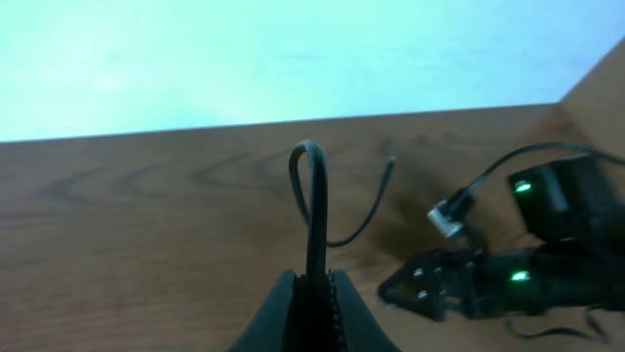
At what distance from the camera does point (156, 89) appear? approx. 45.5 centimeters
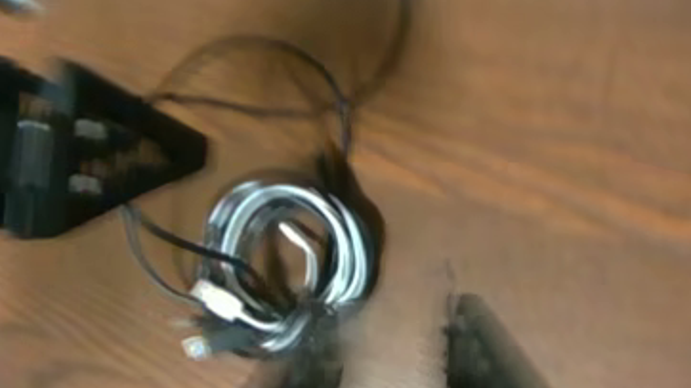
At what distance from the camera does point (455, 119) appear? approx. 40.0 centimeters
